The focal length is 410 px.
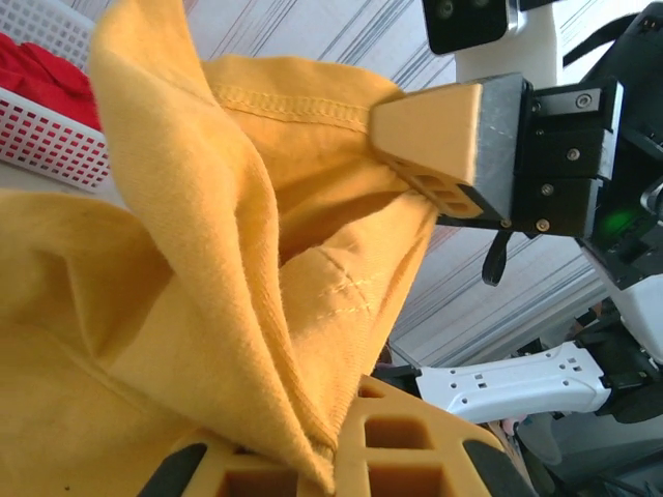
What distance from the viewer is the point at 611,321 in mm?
445

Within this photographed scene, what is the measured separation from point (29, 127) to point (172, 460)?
0.448m

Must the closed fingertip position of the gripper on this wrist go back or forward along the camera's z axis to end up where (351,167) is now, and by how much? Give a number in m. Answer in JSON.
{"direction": "forward", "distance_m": 0.041}

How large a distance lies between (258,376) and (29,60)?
0.614 meters

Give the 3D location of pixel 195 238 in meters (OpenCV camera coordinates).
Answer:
(-0.021, -0.001, 0.065)

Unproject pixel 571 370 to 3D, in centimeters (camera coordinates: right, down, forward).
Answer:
(25.8, 13.1, 42.2)

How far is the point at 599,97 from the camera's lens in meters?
0.160

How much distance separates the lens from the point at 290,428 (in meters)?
0.060

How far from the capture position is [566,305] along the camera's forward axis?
0.699 meters

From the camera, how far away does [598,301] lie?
68.7cm

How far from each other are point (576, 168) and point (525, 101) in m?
0.035

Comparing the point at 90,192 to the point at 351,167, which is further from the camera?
the point at 90,192

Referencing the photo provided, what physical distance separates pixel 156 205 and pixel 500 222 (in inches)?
5.97

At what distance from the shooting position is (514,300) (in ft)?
2.396

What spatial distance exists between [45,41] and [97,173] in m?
0.233

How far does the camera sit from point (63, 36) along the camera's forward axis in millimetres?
538

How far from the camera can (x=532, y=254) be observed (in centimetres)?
68.4

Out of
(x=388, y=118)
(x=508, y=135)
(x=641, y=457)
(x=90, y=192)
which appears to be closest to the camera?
(x=388, y=118)

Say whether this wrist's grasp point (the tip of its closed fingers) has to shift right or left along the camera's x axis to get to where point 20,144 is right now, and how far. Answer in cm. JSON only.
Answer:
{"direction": "left", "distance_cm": 31.3}

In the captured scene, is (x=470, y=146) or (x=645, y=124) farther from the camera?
(x=645, y=124)

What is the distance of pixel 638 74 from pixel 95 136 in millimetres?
443

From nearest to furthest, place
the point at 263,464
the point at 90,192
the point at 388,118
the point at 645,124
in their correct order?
the point at 263,464 < the point at 388,118 < the point at 645,124 < the point at 90,192

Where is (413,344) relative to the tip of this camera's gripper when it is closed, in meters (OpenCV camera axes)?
(0.170, 0.160, 0.704)

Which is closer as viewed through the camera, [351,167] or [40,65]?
[351,167]

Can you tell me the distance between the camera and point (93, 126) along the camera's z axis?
0.504 meters

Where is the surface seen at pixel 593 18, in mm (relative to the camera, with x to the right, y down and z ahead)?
(350, -300, 526)

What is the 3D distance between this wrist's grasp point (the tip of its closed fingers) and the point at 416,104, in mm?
95
